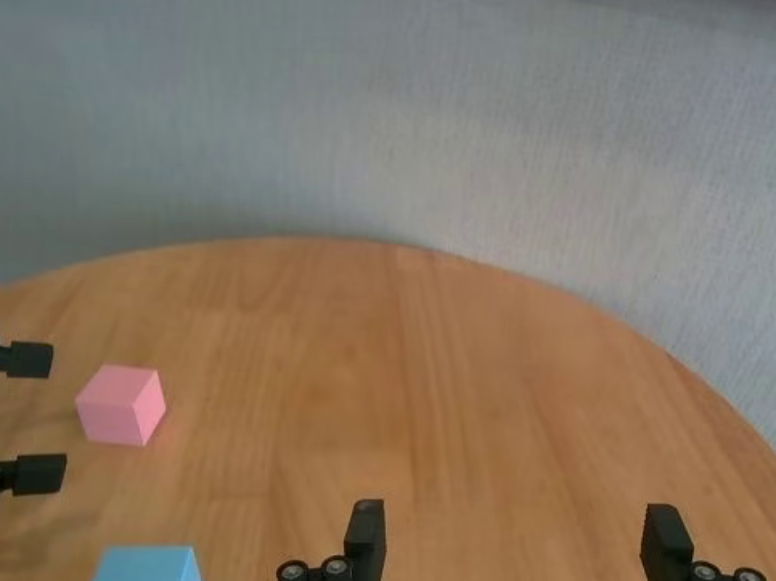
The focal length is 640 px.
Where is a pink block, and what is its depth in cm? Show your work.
Location: (119, 403)
Edges: (116, 442), (124, 366)
Apparent size = √((124 - 116)² + (442 - 366)²) = 76 px
Real size ≈ 4.0 cm
Distance = focal length × real size / apparent size = 640 × 4.0 / 76 = 33.7 cm
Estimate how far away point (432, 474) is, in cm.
35.2
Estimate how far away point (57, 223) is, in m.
0.704
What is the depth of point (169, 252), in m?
0.497
